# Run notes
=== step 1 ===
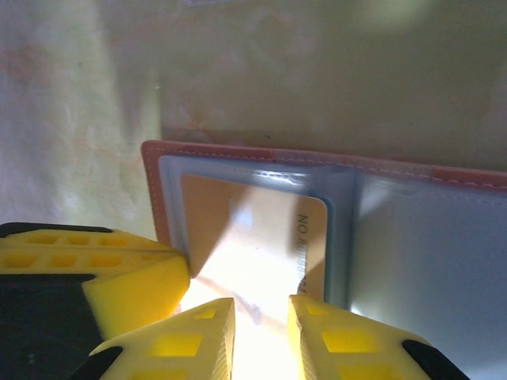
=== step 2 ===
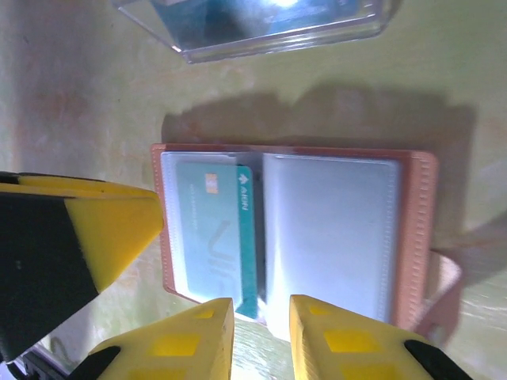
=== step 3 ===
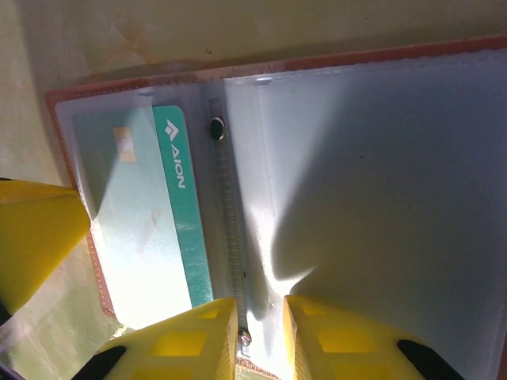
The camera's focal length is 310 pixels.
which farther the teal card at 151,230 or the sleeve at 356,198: The teal card.
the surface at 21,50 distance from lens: 12.2 cm.
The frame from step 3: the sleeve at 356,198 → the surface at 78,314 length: 17.9 cm.
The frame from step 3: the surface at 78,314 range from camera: 17.8 cm.
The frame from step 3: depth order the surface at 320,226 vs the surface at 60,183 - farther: The surface at 60,183.
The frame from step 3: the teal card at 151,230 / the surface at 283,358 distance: 6.6 cm.
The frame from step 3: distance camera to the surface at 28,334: 23.5 cm.
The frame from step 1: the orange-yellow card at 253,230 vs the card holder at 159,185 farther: The card holder.
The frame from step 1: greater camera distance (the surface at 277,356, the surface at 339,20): The surface at 277,356.
